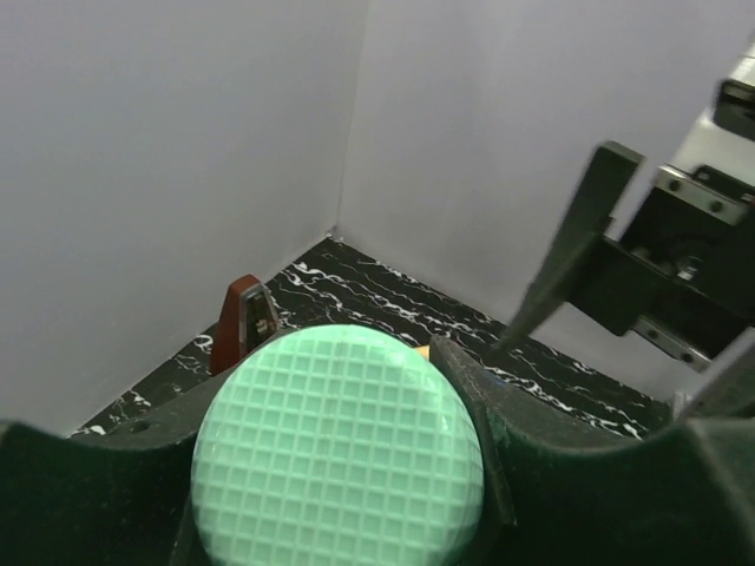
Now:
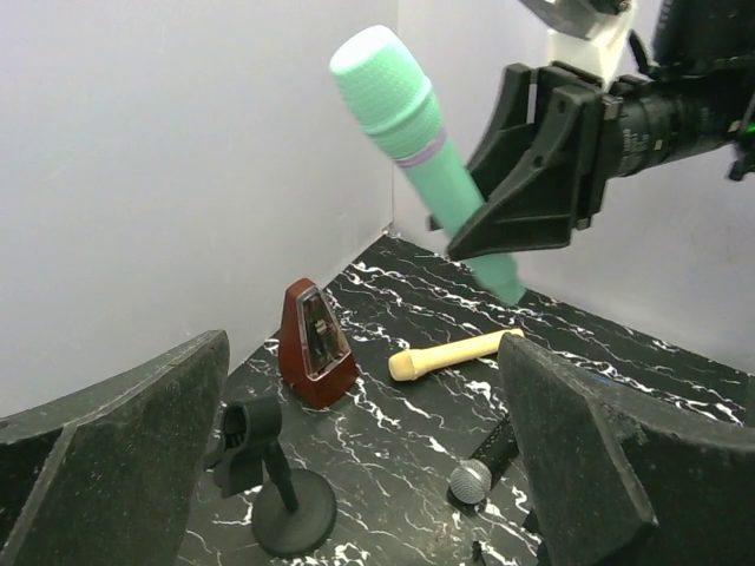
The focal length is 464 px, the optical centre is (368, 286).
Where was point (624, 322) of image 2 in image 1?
[550, 343]
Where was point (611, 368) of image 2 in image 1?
[536, 386]
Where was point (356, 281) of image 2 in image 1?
[297, 282]
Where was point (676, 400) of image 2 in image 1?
[591, 419]
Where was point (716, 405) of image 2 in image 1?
[624, 425]
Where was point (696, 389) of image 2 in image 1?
[608, 410]
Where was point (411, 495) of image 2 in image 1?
hidden
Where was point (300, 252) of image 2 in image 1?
[242, 247]
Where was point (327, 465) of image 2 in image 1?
hidden
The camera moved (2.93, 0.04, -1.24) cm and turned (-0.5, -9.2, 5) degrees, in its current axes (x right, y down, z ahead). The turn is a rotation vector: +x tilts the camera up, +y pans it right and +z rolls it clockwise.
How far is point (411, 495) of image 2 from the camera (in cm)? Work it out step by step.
Same point in image 1: hidden, so can't triangulate
Estimated depth ≈ 61.1 cm
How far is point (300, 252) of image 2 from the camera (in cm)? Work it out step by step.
Same point in image 1: (242, 247)
Lens distortion: small
Corrected for the turn = (242, 247) rotated by (0.5, 9.2, -5) degrees = (316, 252)
Disparity in x = 316 - 300 = 16 px
Pixels from centre = 316 - 368 = -52 px
Depth = (focal length · move right - pixels from centre · move ahead) / disparity = (464 · 2.93 - (-52) · (-1.24)) / 16 = (1359.52 - 64.48) / 16 = 1295.04 / 16 = 80.9 cm
